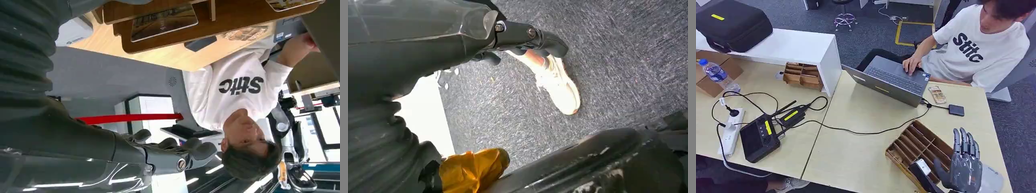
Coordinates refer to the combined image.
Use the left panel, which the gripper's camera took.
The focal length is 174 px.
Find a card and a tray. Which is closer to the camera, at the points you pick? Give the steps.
Card: at (164, 22), depth ≈ 14.6 cm
Tray: at (240, 15), depth ≈ 17.2 cm
Depths: 14.6 < 17.2
Closer to the camera: card
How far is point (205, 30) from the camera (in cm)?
17.3
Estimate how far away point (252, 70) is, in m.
0.77
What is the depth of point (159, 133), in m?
3.94
